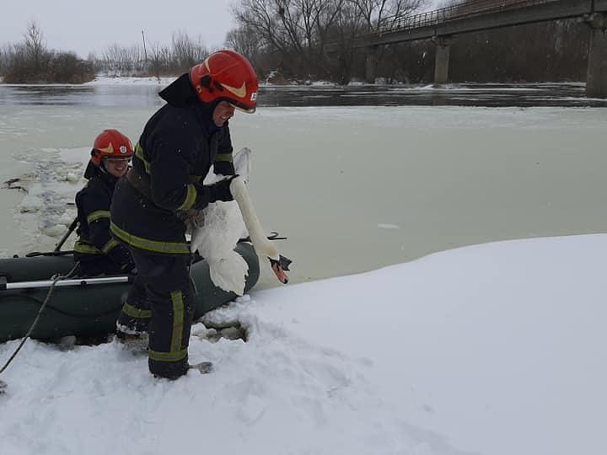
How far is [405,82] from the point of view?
35908 mm

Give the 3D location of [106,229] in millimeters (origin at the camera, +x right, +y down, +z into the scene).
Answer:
(-992, 11, 2687)

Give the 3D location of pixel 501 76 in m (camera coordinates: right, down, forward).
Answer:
(13.15, -10.09, 36.62)

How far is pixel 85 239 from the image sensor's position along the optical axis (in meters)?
2.80

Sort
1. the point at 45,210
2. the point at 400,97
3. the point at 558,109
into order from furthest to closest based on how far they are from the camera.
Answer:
the point at 400,97
the point at 558,109
the point at 45,210

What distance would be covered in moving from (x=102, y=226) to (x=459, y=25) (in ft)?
90.2

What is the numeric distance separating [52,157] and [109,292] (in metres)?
4.86

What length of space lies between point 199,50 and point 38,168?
44.7 meters

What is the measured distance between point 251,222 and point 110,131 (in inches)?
49.5

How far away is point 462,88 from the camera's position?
2576 centimetres

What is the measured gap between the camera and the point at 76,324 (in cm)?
256

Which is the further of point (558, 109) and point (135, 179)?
point (558, 109)

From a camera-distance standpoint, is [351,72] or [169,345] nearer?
[169,345]

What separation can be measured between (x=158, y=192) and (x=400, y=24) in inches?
1441

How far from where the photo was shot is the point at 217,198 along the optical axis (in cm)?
202

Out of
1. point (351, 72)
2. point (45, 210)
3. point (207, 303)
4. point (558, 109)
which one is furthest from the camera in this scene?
point (351, 72)

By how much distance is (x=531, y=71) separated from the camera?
36414 millimetres

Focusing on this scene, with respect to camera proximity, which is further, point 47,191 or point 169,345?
point 47,191

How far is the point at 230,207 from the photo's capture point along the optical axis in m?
2.17

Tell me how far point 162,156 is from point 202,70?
1.09 feet

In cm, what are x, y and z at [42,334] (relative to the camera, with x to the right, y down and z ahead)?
(-124, 51, 252)

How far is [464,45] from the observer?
1446 inches

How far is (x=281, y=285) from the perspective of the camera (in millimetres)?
3395
